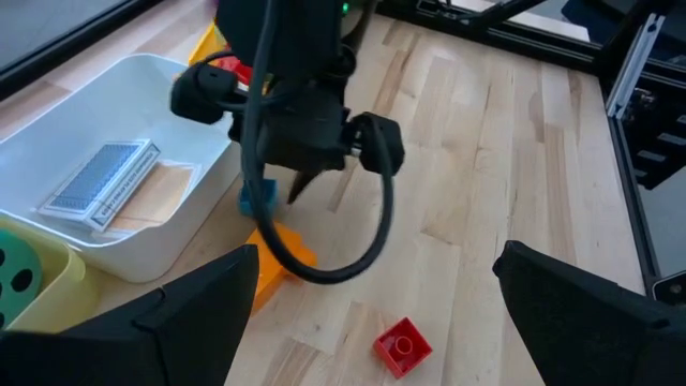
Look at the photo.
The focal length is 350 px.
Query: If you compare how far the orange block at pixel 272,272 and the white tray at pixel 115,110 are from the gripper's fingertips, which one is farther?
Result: the white tray
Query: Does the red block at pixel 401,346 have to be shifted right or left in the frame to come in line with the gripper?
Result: left
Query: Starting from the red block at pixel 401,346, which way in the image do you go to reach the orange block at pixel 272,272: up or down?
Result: up
